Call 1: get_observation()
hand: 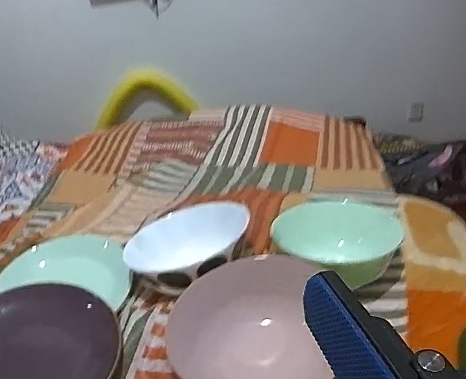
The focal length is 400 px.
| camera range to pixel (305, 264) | 0.363 meters |
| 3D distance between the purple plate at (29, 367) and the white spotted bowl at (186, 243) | 0.232 meters |
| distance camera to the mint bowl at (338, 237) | 0.454 meters |
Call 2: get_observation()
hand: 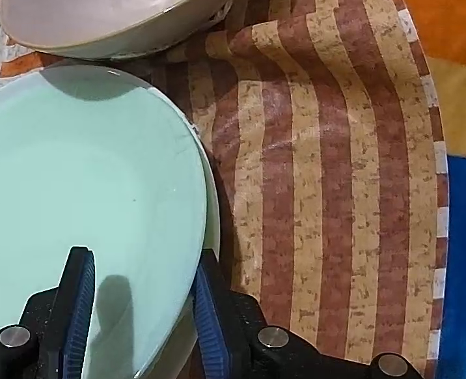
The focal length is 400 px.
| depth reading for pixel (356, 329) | 0.142 meters |
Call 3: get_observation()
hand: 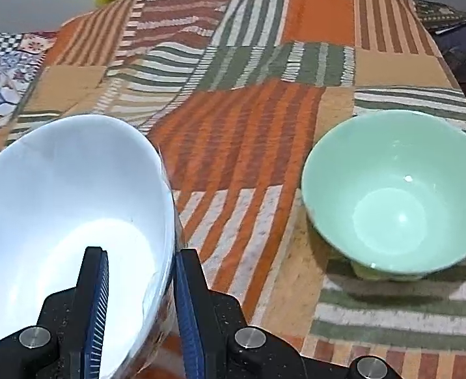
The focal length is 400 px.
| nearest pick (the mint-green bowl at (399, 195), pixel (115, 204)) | pixel (115, 204) |
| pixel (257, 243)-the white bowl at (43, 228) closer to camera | the white bowl at (43, 228) |
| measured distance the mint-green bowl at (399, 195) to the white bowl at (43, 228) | 0.261 meters |
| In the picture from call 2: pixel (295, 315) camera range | 0.147 meters |
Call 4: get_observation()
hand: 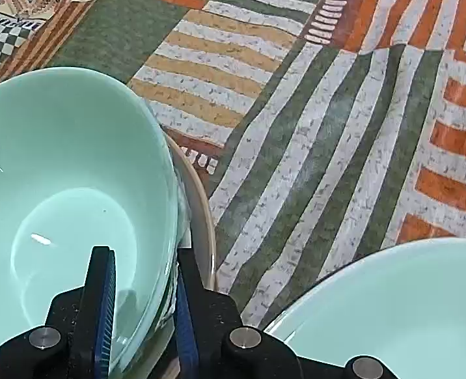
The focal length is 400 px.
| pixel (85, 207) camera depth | 0.167 meters |
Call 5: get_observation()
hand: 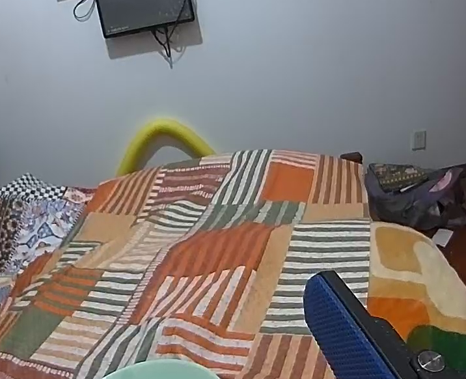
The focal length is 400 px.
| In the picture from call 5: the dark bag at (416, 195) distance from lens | 1.539 meters |
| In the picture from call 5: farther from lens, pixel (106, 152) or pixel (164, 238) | pixel (106, 152) |
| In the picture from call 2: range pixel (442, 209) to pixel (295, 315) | 0.069 meters |
